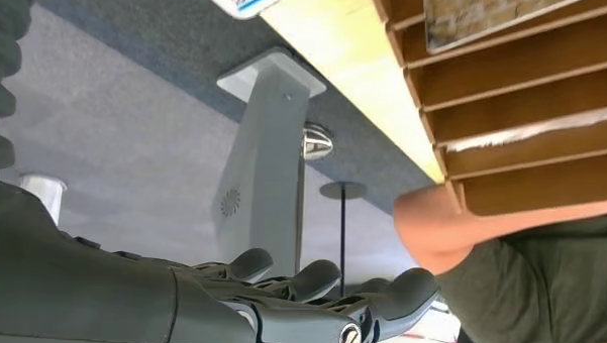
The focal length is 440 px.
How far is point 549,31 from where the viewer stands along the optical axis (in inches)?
7.61

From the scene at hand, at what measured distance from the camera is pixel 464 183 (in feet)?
0.843

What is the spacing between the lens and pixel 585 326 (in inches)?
23.53

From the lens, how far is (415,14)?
0.184 metres

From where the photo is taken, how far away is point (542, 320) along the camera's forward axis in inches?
23.69

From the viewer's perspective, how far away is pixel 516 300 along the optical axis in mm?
596

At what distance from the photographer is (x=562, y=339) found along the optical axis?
1.979 feet
